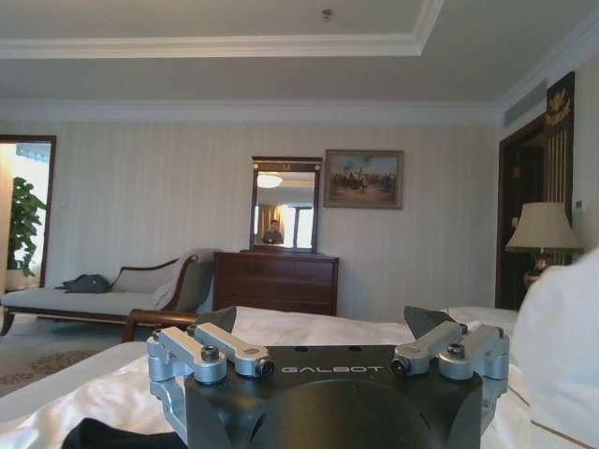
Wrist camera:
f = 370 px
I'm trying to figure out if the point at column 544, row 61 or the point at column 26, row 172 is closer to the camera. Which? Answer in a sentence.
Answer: The nearer one is the point at column 544, row 61.
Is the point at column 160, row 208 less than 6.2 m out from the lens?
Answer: yes
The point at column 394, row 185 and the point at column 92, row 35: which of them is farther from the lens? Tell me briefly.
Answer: The point at column 394, row 185, I'd say.
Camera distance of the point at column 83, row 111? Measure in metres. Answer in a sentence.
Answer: Its depth is about 3.98 m.
